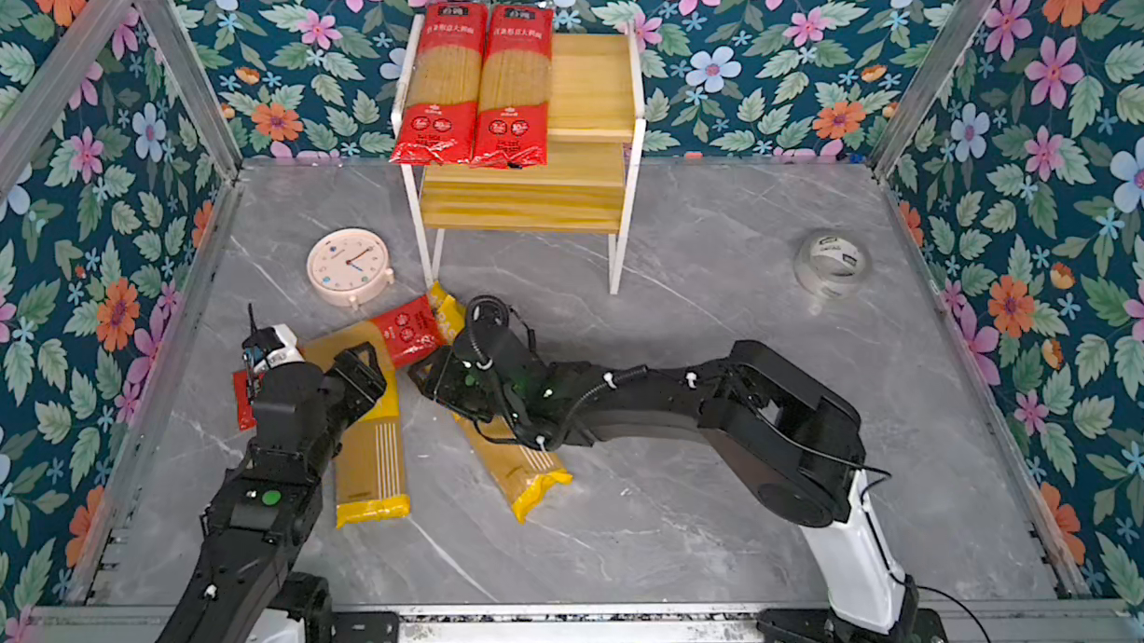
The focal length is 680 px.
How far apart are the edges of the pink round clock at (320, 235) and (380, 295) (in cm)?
15.0
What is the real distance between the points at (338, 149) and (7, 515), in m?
0.717
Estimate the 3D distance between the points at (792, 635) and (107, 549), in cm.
81.5
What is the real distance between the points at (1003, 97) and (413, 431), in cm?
94.9
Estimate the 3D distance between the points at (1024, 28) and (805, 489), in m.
0.780
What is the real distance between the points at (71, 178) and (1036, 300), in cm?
127.5
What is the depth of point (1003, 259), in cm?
97.2
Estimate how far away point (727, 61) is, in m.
1.114
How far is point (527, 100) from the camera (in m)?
0.802
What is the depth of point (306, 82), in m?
1.142
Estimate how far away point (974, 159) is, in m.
1.031
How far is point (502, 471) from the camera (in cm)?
86.0
